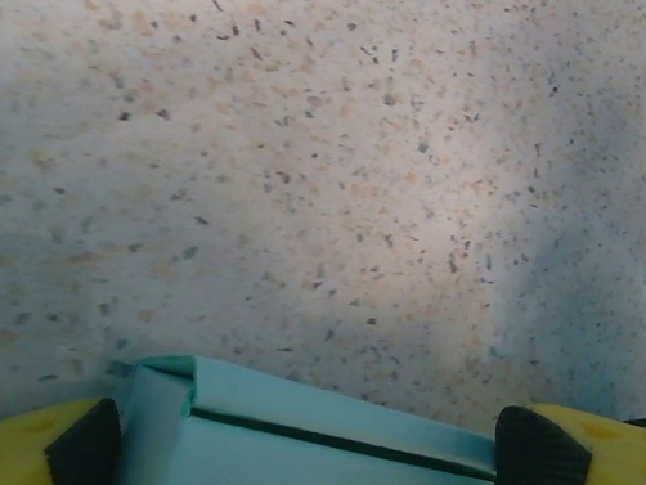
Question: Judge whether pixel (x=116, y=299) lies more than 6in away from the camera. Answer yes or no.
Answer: No.

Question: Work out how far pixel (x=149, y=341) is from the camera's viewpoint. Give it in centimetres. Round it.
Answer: Roughly 10cm.

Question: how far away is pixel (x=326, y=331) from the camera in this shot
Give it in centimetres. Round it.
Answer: Roughly 13cm.

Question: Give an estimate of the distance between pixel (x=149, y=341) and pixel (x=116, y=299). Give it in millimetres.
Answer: Roughly 11mm.

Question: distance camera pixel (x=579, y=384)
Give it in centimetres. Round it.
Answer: Roughly 18cm.

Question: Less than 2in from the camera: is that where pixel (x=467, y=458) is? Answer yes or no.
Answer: No.

